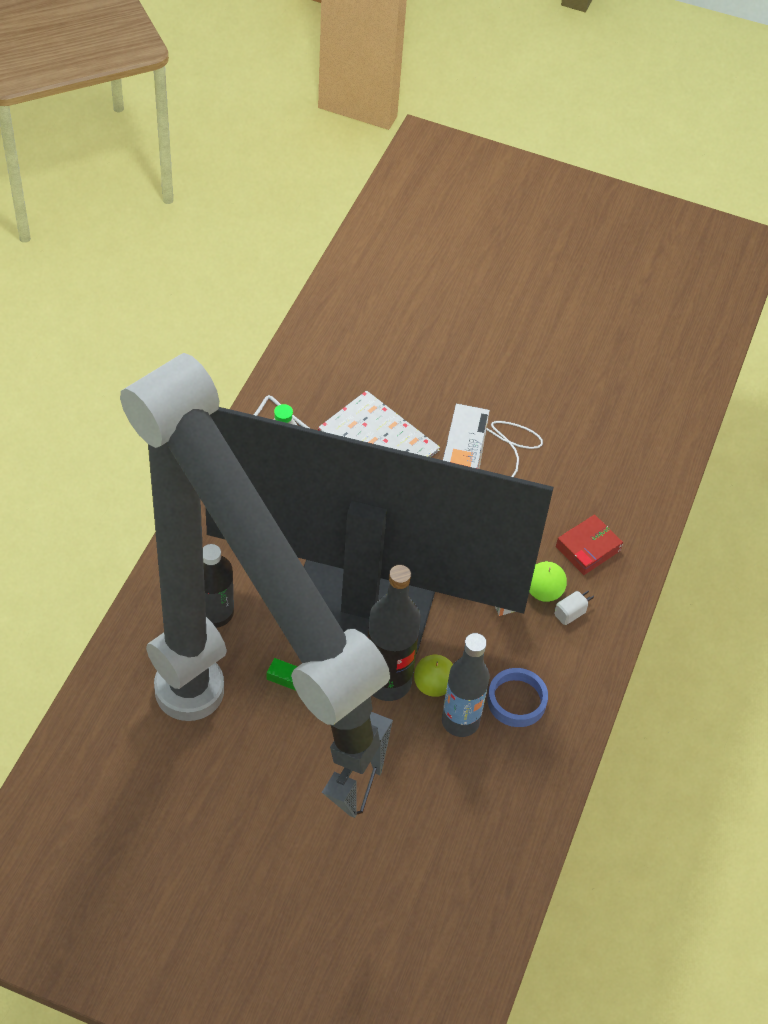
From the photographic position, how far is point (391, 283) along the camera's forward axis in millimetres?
3094

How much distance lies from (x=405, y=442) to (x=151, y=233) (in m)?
1.54

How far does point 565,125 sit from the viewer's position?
175.94 inches

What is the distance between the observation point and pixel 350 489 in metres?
2.42

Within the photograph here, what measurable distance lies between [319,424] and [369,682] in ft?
3.25

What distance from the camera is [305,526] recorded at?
2524mm

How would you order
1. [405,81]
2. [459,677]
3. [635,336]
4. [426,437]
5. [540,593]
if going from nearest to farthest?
[459,677]
[540,593]
[426,437]
[635,336]
[405,81]

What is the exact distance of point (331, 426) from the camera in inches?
112.88

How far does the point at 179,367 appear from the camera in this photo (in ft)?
6.41

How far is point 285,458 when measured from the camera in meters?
2.40

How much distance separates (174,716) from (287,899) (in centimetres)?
34.2

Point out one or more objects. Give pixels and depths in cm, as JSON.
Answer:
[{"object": "plug", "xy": [572, 607], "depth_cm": 264.0}, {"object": "monitor", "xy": [389, 518], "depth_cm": 245.2}]

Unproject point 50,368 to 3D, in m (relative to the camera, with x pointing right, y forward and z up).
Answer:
(-0.787, 3.854, 0.338)

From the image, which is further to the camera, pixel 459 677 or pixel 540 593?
pixel 540 593

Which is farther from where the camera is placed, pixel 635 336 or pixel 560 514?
pixel 635 336

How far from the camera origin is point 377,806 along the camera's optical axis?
8.048ft

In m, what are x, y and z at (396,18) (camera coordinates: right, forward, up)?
(0.032, 4.121, 1.245)

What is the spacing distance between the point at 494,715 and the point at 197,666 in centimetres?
47.7
